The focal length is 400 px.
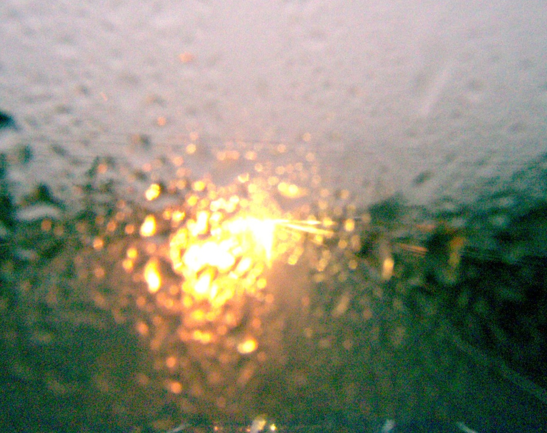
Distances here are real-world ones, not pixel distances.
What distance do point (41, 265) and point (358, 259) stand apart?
11799 millimetres

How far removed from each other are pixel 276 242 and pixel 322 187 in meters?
2.87

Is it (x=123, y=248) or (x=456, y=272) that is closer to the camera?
(x=456, y=272)

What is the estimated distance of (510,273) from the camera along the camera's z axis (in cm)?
678

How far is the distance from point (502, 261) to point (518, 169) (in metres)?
29.3

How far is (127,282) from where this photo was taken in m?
10.4

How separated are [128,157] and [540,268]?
40.2 m

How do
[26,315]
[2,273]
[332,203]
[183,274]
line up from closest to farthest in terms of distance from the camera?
[332,203] → [26,315] → [183,274] → [2,273]

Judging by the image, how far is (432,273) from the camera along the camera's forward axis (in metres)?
9.50

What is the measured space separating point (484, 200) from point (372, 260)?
31436 mm

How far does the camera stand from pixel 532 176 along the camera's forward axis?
33.6 metres

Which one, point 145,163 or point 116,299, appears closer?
point 116,299

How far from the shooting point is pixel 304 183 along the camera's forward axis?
383 centimetres

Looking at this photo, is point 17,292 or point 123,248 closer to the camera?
point 17,292

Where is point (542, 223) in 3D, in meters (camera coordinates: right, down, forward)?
(19.19, 0.56, 29.36)

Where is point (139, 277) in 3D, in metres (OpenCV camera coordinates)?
(-3.83, 1.75, 11.06)

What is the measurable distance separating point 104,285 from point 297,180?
7991 millimetres

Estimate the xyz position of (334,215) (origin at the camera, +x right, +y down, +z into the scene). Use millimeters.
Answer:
(655, -7, 4375)

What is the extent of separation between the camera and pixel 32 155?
36962mm

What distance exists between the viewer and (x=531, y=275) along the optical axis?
636 cm

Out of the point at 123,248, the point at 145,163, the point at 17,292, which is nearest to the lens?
the point at 17,292

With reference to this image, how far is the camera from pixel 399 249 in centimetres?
1076

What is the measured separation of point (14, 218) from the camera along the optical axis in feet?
67.1
